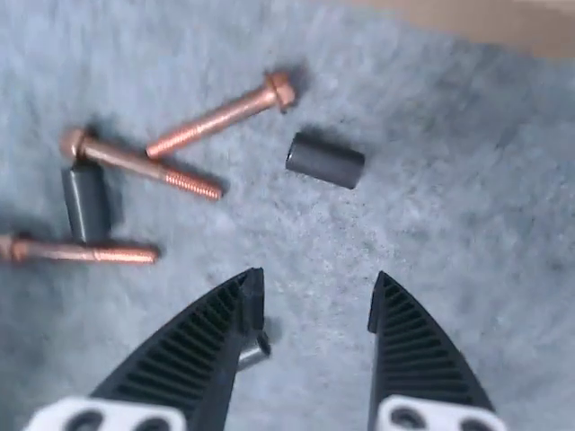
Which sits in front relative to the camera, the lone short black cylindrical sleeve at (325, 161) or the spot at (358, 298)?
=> The lone short black cylindrical sleeve at (325, 161).
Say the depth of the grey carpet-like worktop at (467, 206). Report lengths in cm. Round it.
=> 21 cm.
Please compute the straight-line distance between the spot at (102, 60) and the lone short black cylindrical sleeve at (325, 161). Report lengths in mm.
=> 112 mm.
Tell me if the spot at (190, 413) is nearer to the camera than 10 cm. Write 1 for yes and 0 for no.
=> 1
